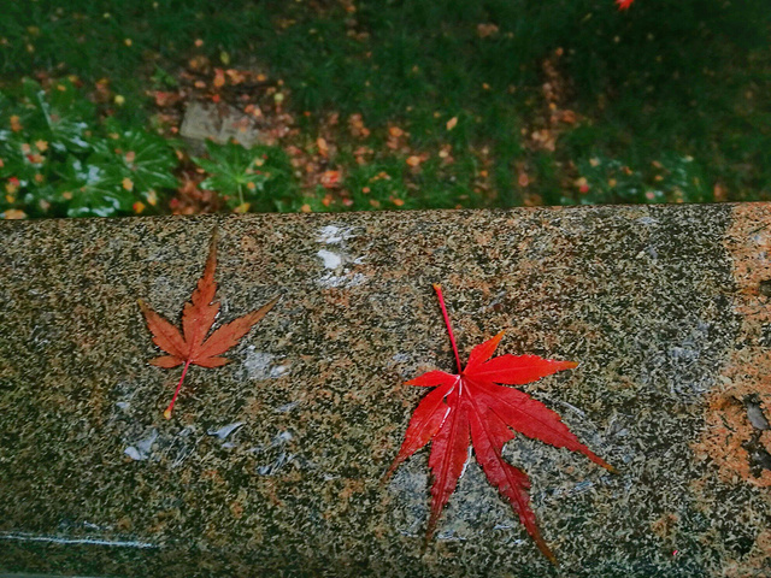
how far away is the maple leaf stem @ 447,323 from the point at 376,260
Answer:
~35 millimeters.
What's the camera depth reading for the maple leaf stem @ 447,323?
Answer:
~264 millimeters.
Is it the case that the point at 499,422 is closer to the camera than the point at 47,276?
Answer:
Yep.
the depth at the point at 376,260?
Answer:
~277 millimeters.
